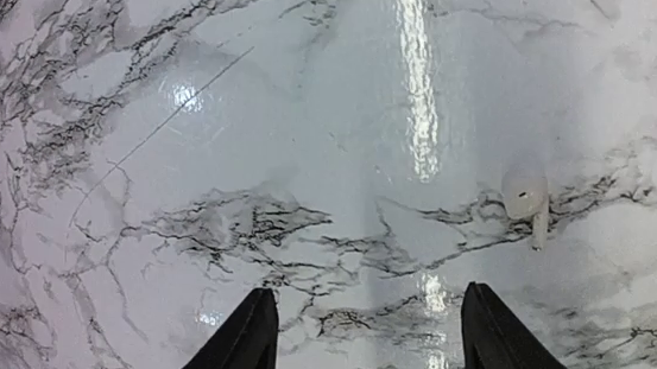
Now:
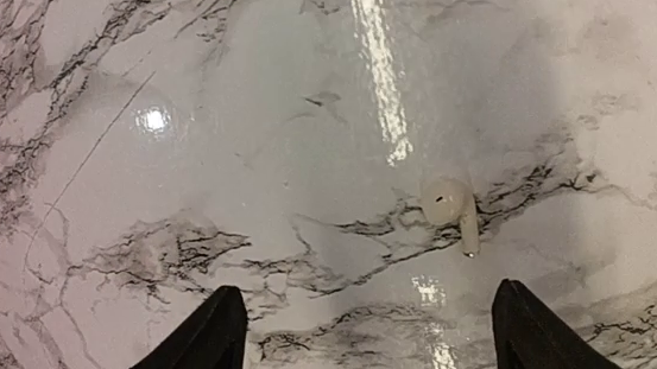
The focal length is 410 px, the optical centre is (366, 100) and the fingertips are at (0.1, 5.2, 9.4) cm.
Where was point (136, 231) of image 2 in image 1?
[208, 199]
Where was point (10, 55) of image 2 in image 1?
[87, 11]
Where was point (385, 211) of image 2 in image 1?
[467, 202]
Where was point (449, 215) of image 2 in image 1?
[527, 210]
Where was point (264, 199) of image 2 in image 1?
[352, 180]
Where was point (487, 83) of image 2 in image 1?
[570, 97]
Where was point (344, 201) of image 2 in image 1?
[430, 189]
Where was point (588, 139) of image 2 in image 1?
[649, 157]
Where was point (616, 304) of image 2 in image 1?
[652, 311]
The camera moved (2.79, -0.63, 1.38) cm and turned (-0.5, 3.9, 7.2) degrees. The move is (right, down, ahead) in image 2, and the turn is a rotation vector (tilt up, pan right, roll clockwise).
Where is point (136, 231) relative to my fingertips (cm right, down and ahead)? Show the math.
Match in image 1: (208, 199)
Lens distortion: too large to triangulate
Estimated depth ≈ 17.1 cm
Right of the camera ≈ -11.2 cm
Down from the camera ≈ 6.4 cm
Offset = (right, down, depth) − fingertips = (-11.2, 6.4, 17.1) − (0.1, 5.2, 9.4) = (-11.3, 1.2, 7.7) cm
Between the fingers? no
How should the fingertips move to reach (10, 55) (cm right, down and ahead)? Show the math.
Match in image 1: (87, 11)
Lens distortion: too large to triangulate
Estimated depth ≈ 19.5 cm
Right of the camera ≈ -23.2 cm
Down from the camera ≈ -2.9 cm
Offset = (right, down, depth) − fingertips = (-23.2, -2.9, 19.5) − (0.1, 5.2, 9.4) = (-23.3, -8.1, 10.1) cm
Between the fingers? no
